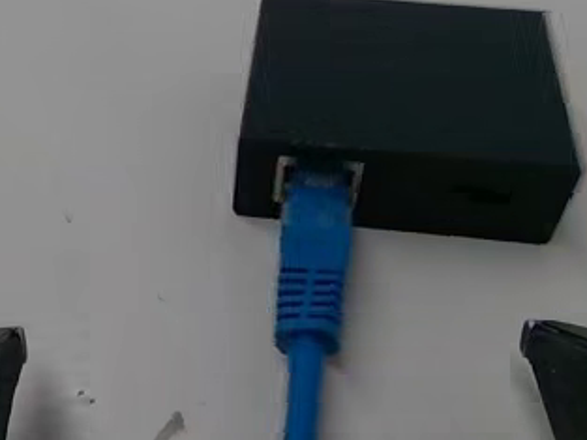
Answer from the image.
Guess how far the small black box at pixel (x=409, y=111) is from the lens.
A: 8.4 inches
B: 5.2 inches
B
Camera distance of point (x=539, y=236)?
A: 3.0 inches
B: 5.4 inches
B
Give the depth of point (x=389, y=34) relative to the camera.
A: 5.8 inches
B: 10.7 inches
A
